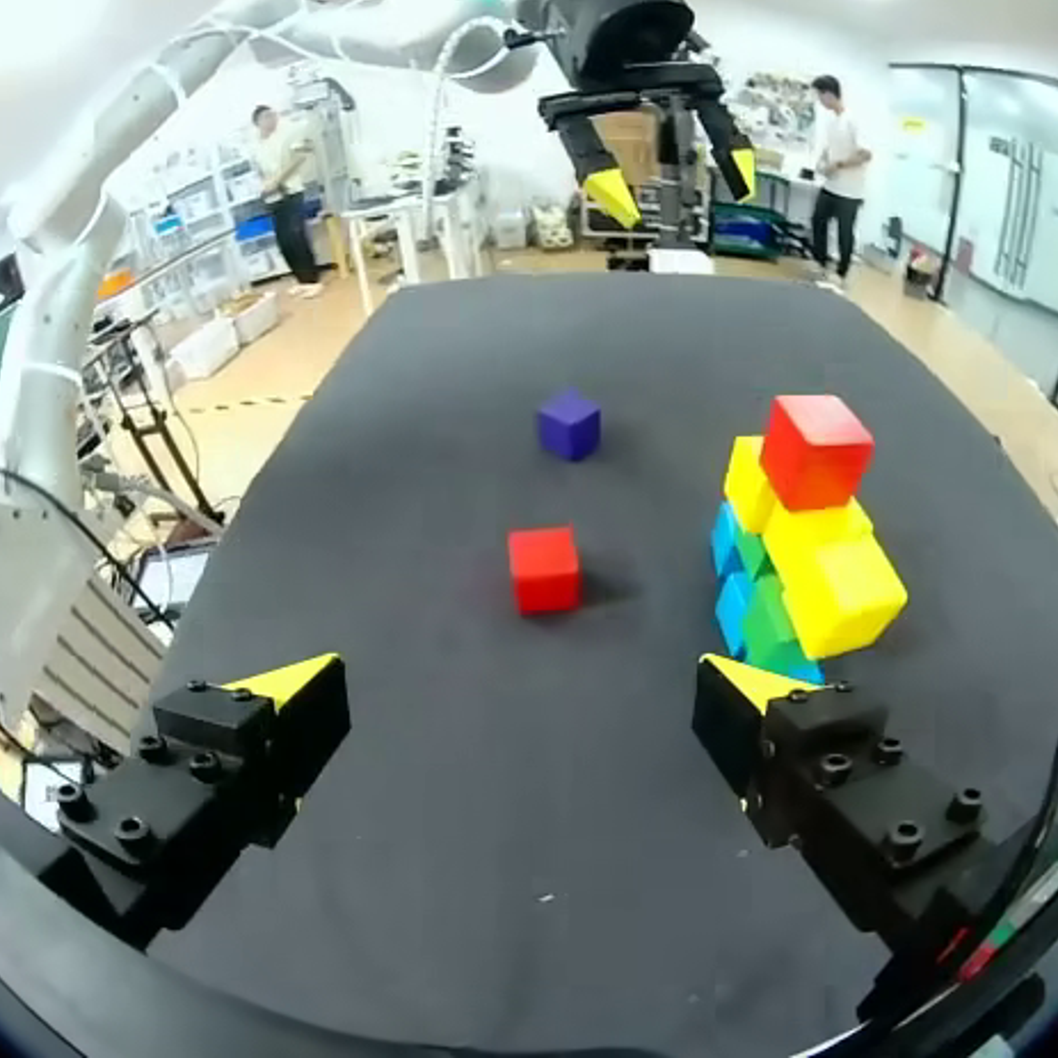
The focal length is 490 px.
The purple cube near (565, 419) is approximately 4.6 cm in width.
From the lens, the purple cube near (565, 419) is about 30.5 cm away.
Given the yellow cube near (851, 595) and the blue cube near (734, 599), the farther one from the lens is the blue cube.
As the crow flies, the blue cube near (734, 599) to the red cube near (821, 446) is 9.5 cm.
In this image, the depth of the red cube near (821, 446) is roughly 13.5 cm.
